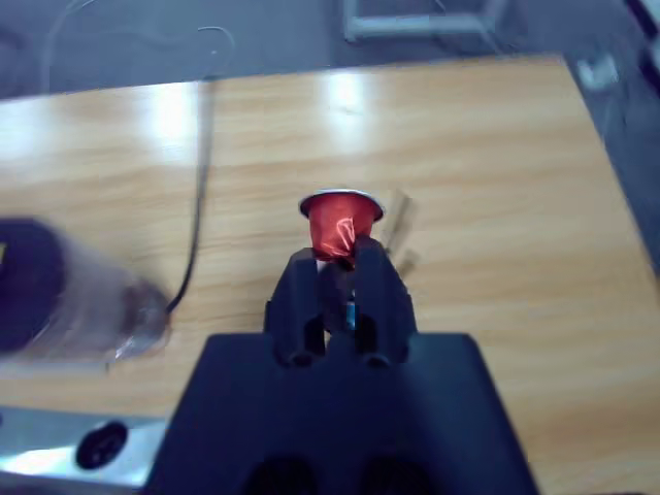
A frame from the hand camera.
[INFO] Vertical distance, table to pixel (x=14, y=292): 6.8 in
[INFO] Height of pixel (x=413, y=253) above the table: 0.0 in
